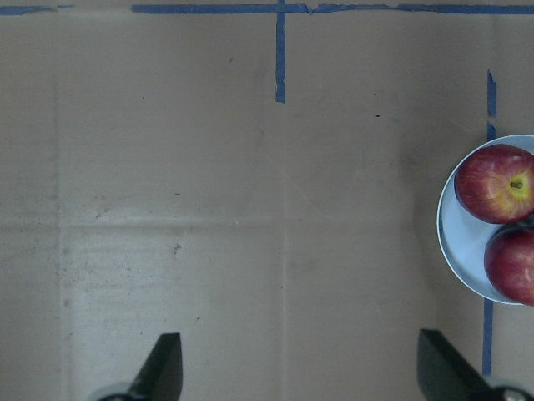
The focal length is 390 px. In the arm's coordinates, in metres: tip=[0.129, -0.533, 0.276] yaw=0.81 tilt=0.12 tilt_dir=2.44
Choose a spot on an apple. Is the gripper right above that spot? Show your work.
Apple: at (494, 180)
Where the gripper would land: (282, 260)
Error right in the image ≈ 0.197 m
Error up in the image ≈ 0.081 m
Image right, in the arm's axes = (cos(yaw), sin(yaw)) = (cos(0.81), sin(0.81)) = (0.689, 0.724)
Image up, in the arm's axes = (-sin(yaw), cos(yaw)) = (-0.724, 0.689)
Move = error right · image right + error up · image up = 0.197 · (0.689, 0.724) + 0.081 · (-0.724, 0.689) = (0.077, 0.198) m
Goal = tip + move = (0.129, -0.533) + (0.077, 0.198) = (0.206, -0.335) m
Length of the move = √(0.077² + 0.198²) = 0.212 m
Lined up (within 0.02 m)? 0.212 ≥ 0.02, so no
